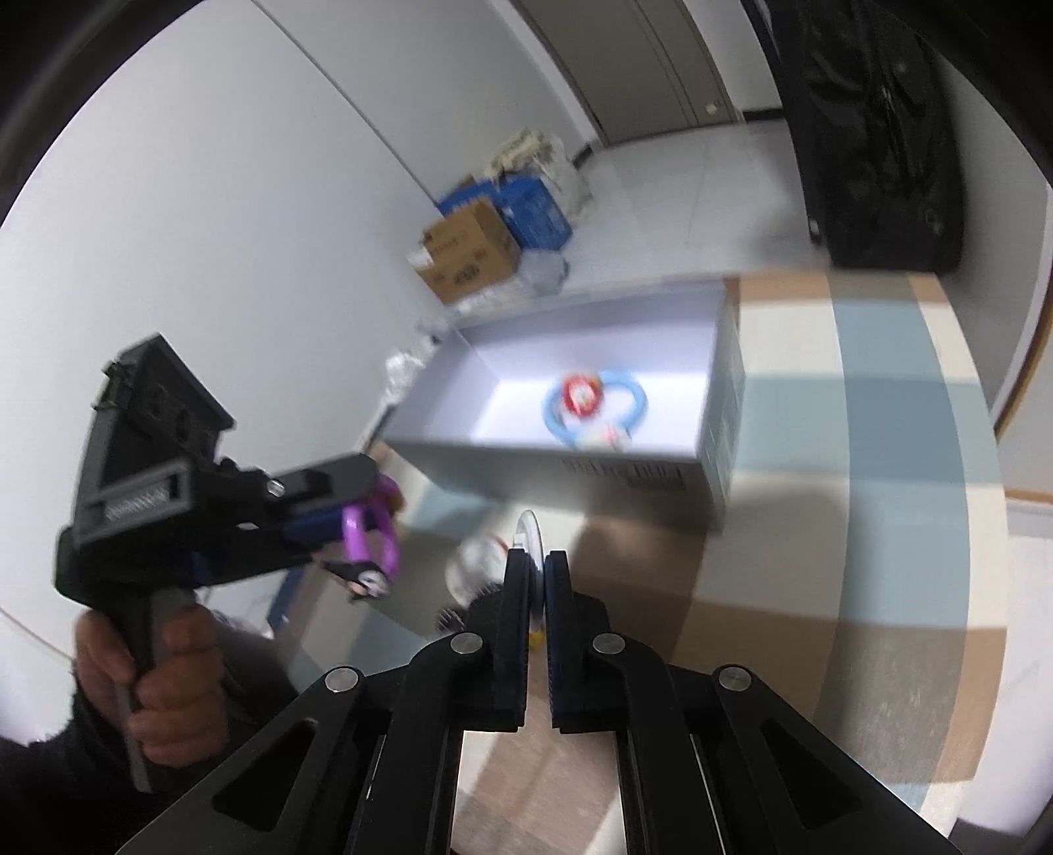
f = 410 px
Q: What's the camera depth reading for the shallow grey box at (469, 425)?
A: ~11.2 inches
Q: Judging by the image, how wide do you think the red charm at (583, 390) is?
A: ~0.9 inches
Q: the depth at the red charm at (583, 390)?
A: ~9.3 inches
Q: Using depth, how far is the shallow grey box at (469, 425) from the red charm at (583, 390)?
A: ~3.6 inches
